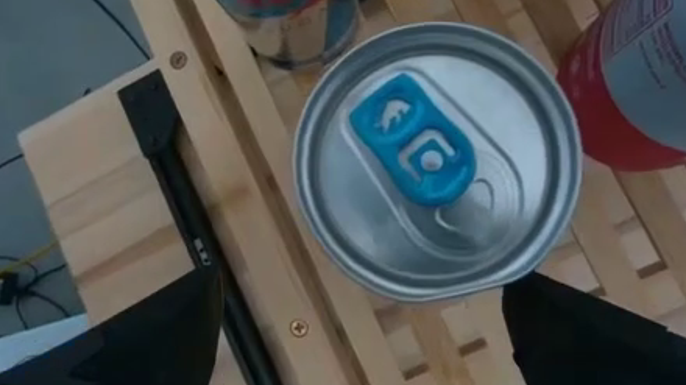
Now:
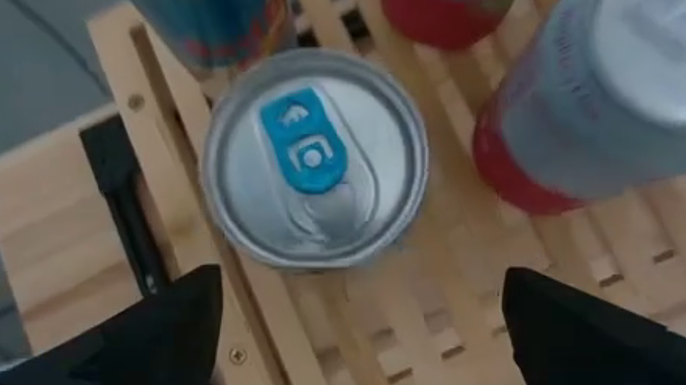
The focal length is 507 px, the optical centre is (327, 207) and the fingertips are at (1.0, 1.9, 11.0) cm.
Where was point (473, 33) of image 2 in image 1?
out of view
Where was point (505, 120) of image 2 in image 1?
[609, 67]
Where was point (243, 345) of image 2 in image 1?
[304, 316]
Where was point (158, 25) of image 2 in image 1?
out of view
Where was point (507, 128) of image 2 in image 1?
[611, 77]
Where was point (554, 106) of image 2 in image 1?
out of view
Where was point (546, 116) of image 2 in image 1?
[676, 57]
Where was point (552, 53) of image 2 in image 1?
out of view
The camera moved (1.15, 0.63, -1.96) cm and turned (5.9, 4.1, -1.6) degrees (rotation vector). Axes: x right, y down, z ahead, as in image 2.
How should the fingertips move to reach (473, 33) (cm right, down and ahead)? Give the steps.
Match in image 1: out of view, so can't triangulate
Estimated depth ≈ 23.4 cm
Right of the camera = (x - centre x) · depth / focal length = (473 - 327) · 23.4 / 507 = 6.7 cm
Down from the camera = (y - centre y) · depth / focal length = (33 - 207) · 23.4 / 507 = -8.0 cm
Offset = (right, down, depth) - fingertips = (6.7, -8.0, 23.4) - (1.0, 1.9, 11.0) = (5.7, -9.9, 12.4) cm
Between the fingers? no
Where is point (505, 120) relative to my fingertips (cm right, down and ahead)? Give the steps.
Match in image 1: (609, 67)
Lens distortion: small
Without the rotation = (609, 67) rotated by (-5.9, -4.1, 1.6) degrees = (561, 133)
Shift in x = 561 - 505 = 56 px
Pixels from centre = 561 - 327 = 234 px
Depth = (focal length · move right - pixels from centre · move ahead) / shift = (507 · 1.15 - 234 · (-1.96)) / 56 = (583.05 - (-458.64)) / 56 = 1041.69 / 56 = 18.6 cm
Right of the camera = (x - centre x) · depth / focal length = (505 - 327) · 18.6 / 507 = 6.5 cm
Down from the camera = (y - centre y) · depth / focal length = (120 - 207) · 18.6 / 507 = -3.2 cm
Offset = (right, down, depth) - fingertips = (6.5, -3.2, 18.6) - (1.0, 1.9, 11.0) = (5.5, -5.1, 7.6) cm
Between the fingers? no
